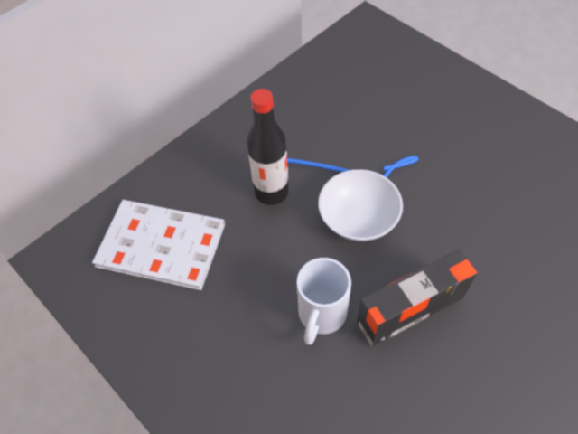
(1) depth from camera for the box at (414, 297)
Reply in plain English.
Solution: The distance between the lens and the box at (414, 297) is 0.78 m.
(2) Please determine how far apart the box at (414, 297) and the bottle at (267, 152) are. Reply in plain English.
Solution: As the crow flies, the box at (414, 297) to the bottle at (267, 152) is 0.30 m.
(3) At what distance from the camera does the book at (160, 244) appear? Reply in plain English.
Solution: The scene depth at the book at (160, 244) is 0.92 m.
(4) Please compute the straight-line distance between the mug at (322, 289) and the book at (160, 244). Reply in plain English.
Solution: Straight-line distance, the mug at (322, 289) to the book at (160, 244): 0.27 m.
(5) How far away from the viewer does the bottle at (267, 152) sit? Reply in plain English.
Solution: By my estimate, the bottle at (267, 152) is 0.85 m from the camera.
